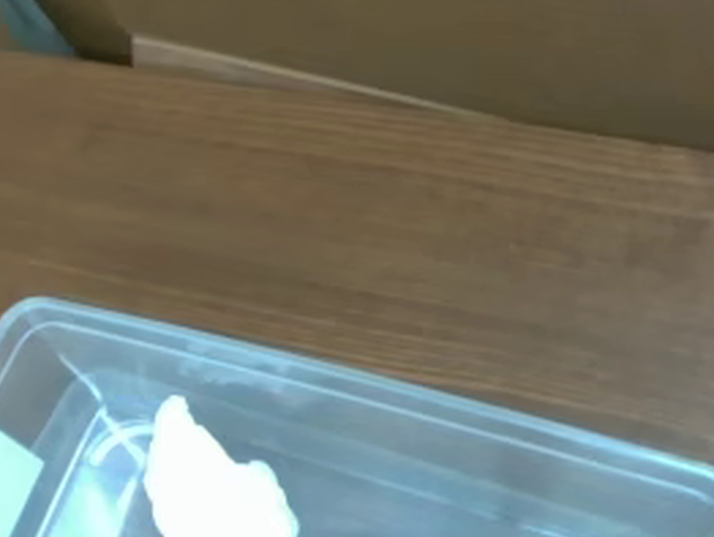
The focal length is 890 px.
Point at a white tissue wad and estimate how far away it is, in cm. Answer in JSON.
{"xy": [222, 511], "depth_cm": 39.3}
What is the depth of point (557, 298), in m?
0.463
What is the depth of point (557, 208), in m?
0.488
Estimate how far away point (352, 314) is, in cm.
48.8
